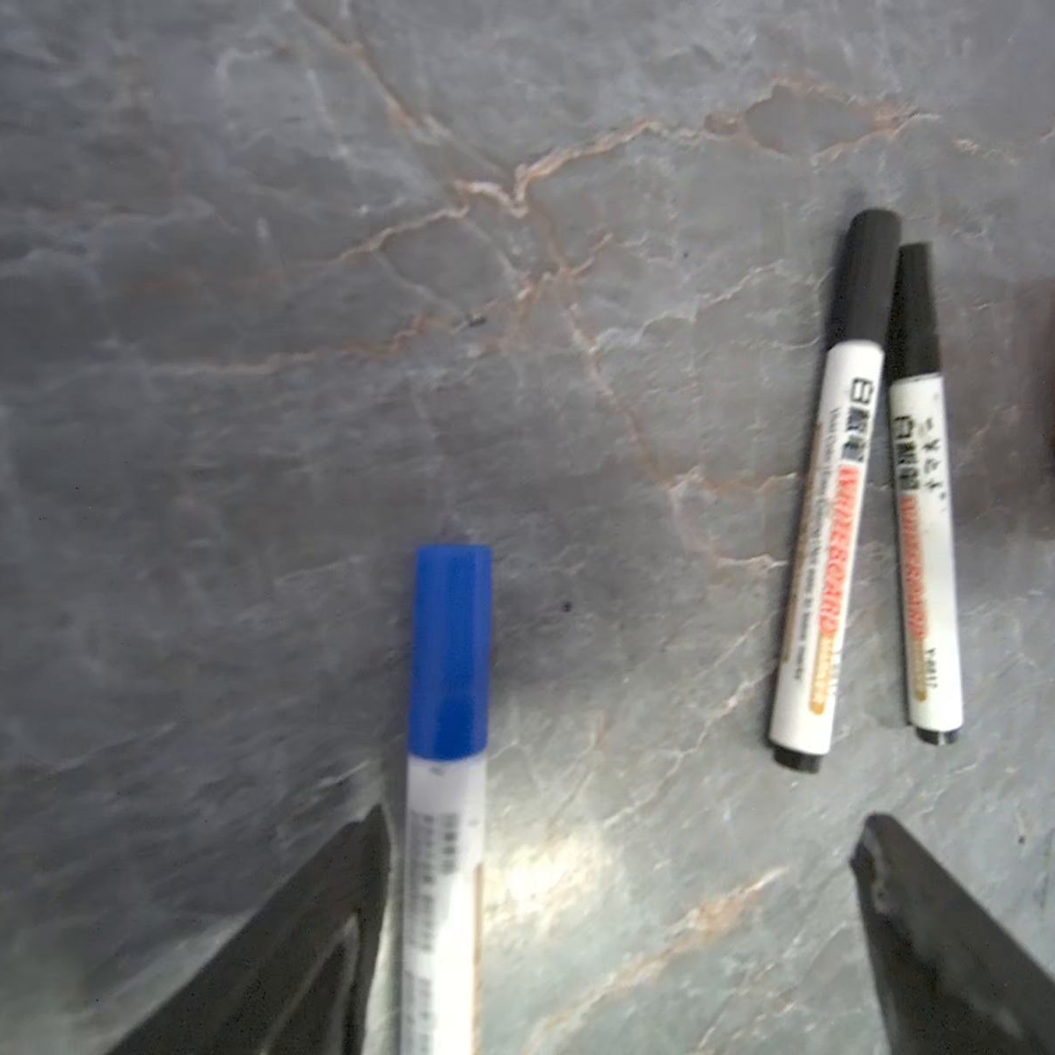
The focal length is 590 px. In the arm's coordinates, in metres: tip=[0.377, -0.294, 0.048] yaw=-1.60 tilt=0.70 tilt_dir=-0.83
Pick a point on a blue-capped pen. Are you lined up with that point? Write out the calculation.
Blue-capped pen: pixel (452, 657)
Spot straight below the gripper: (519, 786)
Offset right in the picture ≈ -0.018 m
Offset up in the picture ≈ 0.028 m
Picture right, in the arm's axes = (cos(yaw), sin(yaw)) = (cos(-1.60), sin(-1.60)) = (-0.029, -1.000)
Picture up, in the arm's axes = (-sin(yaw), cos(yaw)) = (1.000, -0.029)
Move = offset right × picture right + offset up × picture up = -0.018 × (-0.029, -1.000) + 0.028 × (1.000, -0.029) = (0.029, 0.017) m
New position = tip + move = (0.377, -0.294) + (0.029, 0.017) = (0.406, -0.277) m
Length of the move = √(0.029² + 0.017²) = 0.034 m
Lined up (within 0.02 m)? 0.034 ≥ 0.02, so no
